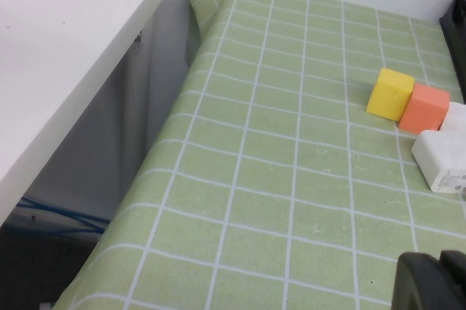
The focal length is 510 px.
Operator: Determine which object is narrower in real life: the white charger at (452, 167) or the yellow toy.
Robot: The yellow toy
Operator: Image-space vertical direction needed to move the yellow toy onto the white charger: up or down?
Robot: Down
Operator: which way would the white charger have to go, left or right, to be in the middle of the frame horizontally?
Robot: Left
